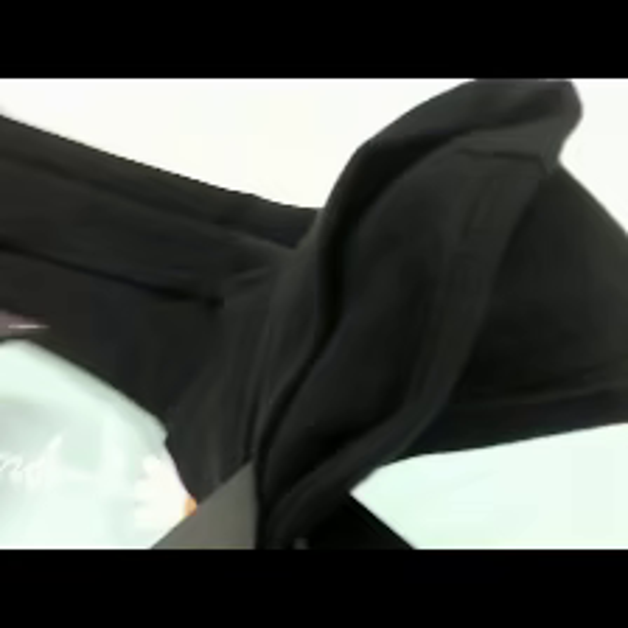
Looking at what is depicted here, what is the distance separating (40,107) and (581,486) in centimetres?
42.8

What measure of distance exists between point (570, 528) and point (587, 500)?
0.019m

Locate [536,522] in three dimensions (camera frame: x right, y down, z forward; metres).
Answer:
(0.152, 0.100, 0.371)

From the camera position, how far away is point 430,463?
1.277ft

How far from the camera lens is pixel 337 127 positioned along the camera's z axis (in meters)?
0.388

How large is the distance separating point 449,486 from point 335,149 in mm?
215

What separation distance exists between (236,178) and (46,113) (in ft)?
0.503

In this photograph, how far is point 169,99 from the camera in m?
0.424

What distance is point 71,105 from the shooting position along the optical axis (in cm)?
44.8

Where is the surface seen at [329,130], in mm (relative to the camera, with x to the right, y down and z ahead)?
(34, -133, 389)

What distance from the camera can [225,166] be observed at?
0.415 m

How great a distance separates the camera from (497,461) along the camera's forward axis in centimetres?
37.6

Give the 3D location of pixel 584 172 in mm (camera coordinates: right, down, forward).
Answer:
(164, -93, 340)

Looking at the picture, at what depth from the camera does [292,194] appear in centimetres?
40.0

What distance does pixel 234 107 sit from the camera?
410mm

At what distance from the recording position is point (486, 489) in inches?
14.93

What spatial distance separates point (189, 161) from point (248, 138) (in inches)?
1.70
